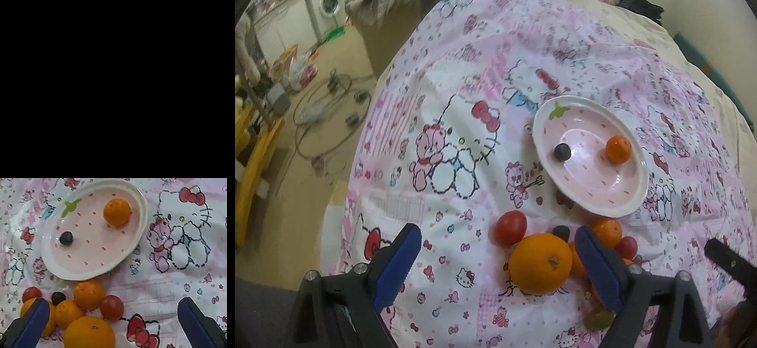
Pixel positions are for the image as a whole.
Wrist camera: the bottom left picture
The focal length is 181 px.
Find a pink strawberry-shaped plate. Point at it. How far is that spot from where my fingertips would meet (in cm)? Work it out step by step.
Where the fingertips would meet: pixel (114, 301), depth ≈ 12.9 cm
Pink strawberry-shaped plate: pixel (138, 229), depth ≈ 25.6 cm
Forward = object depth − fingertip depth = 25.6 − 12.9 = 12.7 cm
Right of the fingertips ≈ 3.5 cm
Down from the fingertips ≈ -6.8 cm
Total distance = √(forward² + right² + down²) = √(12.7² + 3.5² + (-6.8)²) = 14.8 cm
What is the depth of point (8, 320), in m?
0.283
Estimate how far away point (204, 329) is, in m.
0.075
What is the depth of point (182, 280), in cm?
20.8
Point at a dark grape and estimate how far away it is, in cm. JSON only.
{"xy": [65, 238], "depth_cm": 30.9}
